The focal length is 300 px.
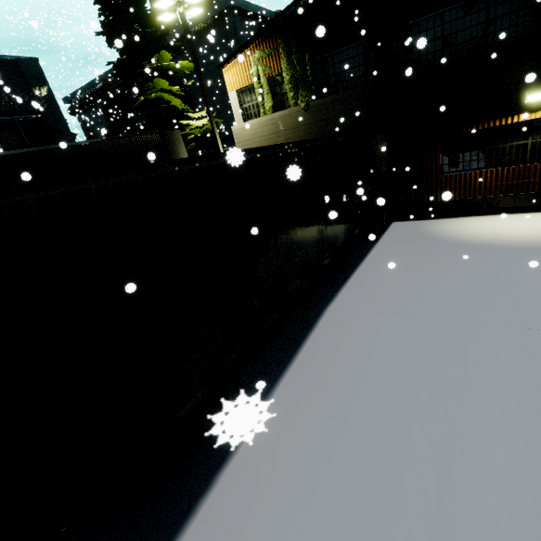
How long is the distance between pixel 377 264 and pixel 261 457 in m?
6.73

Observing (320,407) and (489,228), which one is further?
(489,228)

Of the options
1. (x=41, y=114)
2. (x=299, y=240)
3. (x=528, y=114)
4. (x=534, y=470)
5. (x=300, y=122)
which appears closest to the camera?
(x=534, y=470)

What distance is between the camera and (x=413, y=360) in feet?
16.8

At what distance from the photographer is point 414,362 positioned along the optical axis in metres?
5.09

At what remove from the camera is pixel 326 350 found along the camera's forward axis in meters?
5.86

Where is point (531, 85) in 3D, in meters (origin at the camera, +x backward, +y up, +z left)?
(-9.45, 5.92, -8.38)

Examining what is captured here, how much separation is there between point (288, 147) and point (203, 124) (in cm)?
1226

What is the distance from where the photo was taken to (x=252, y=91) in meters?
14.4

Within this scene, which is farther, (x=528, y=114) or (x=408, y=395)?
(x=528, y=114)

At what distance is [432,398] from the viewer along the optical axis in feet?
14.4

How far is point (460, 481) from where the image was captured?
338 cm

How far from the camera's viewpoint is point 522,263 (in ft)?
24.5

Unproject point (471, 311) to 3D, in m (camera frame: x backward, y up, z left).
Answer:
(-5.98, -0.83, -4.08)

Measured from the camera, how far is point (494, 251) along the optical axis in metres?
8.50

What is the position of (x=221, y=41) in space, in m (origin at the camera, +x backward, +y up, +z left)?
(-29.24, 22.62, 4.81)

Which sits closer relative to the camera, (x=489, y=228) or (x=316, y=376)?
(x=316, y=376)

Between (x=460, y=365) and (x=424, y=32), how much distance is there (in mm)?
11589

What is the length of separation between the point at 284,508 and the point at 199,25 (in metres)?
37.3

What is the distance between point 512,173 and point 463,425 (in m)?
10.9

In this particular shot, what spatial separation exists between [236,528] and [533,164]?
1372 centimetres

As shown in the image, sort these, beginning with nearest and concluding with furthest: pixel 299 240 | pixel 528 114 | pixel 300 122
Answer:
pixel 299 240 → pixel 528 114 → pixel 300 122

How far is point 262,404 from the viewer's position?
0.38m
